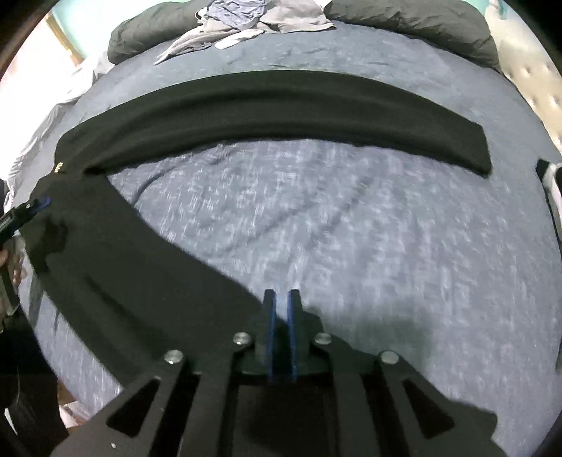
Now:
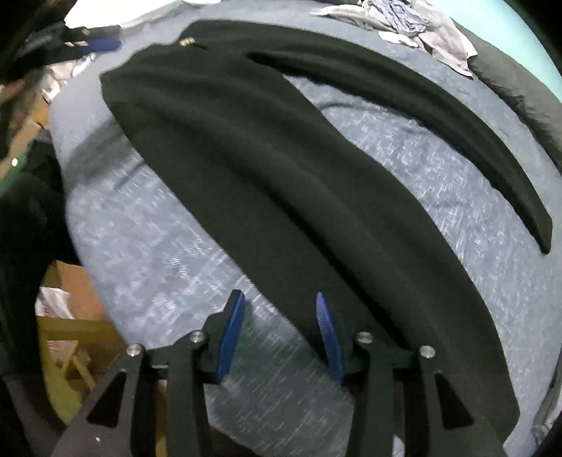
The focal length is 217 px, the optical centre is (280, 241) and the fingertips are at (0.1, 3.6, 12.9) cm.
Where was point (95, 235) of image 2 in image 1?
[60, 356]
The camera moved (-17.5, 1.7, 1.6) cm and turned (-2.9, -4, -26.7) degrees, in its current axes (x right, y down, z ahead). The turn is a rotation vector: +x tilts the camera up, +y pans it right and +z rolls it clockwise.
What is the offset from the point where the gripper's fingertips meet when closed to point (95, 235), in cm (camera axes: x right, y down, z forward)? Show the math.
Same point in image 1: (60, 356)
Lens distortion: too large to triangulate
Depth ≈ 15.7 cm
Right of the camera ≈ -18.5 cm
Down from the camera ≈ -0.6 cm
Offset = (right, down, depth) - fingertips = (-18.5, -0.6, 15.7) - (0.1, 3.6, 12.9) = (-18.6, -4.2, 2.8) cm
If I closed now, would that point be between the fingertips? no
